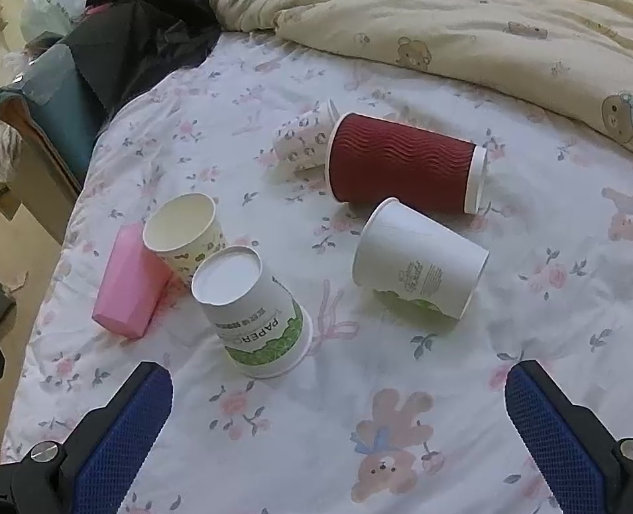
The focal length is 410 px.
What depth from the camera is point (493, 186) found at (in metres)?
0.337

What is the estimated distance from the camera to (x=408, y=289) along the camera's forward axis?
269 mm

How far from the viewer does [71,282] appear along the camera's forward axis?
0.413 metres

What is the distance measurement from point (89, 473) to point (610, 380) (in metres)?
0.273

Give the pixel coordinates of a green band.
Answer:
(268, 346)

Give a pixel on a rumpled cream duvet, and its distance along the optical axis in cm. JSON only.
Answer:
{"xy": [621, 7], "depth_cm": 38.1}

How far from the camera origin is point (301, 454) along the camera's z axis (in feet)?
0.813

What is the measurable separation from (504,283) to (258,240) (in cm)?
22.7

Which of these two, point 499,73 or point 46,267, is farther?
point 46,267

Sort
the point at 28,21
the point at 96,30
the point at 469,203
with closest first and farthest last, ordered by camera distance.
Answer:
the point at 469,203 < the point at 96,30 < the point at 28,21

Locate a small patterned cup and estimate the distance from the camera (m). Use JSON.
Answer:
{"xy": [300, 141], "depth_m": 0.409}

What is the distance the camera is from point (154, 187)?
506 mm

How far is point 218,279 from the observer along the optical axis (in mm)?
264

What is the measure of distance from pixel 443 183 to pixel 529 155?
0.361 feet

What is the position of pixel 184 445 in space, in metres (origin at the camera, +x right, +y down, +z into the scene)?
(-0.100, 0.141, 0.272)

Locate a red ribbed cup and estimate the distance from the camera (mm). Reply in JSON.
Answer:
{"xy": [402, 173], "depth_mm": 324}

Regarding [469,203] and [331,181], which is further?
[331,181]

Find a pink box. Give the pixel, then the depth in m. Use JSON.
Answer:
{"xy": [128, 289], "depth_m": 0.337}

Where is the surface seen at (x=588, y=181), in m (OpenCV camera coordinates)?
(0.241, -0.067, 0.301)

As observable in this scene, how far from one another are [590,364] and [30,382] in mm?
493

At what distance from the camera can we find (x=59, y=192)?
635mm

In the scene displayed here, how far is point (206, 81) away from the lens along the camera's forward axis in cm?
67.3

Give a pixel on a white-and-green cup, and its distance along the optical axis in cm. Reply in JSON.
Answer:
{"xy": [417, 266], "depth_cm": 26.0}
